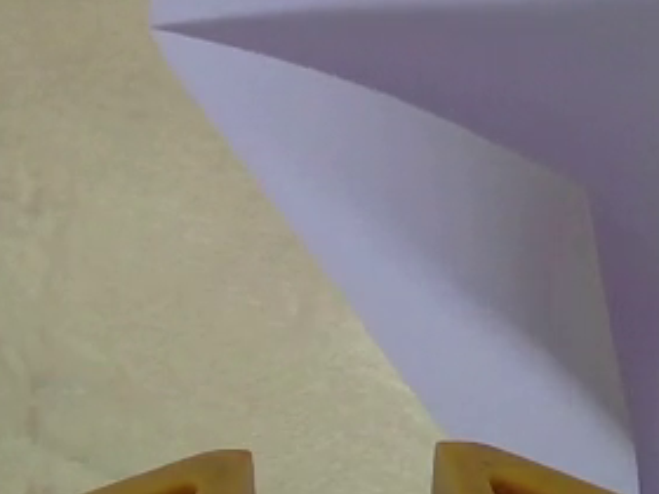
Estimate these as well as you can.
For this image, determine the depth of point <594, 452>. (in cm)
~13.8 cm.

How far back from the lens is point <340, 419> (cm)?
~16.5 cm.

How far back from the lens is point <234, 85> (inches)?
~6.2 in.

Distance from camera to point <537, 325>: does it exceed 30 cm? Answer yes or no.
No.

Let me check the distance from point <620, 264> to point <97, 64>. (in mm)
~104 mm.

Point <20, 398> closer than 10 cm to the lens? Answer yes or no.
No.

